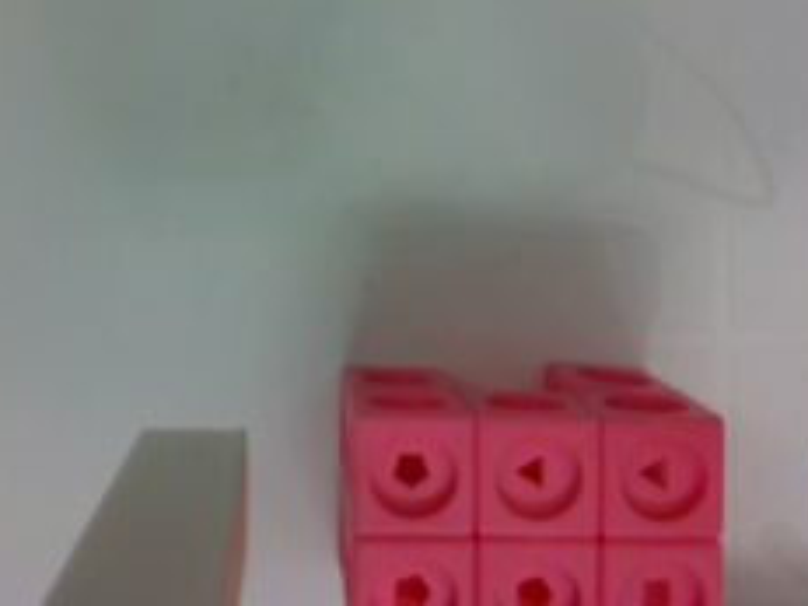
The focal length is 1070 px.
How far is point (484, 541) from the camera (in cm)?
17.0
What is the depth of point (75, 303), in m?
0.206
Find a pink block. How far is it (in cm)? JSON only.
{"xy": [641, 572], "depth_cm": 17.0}
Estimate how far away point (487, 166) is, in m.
0.206
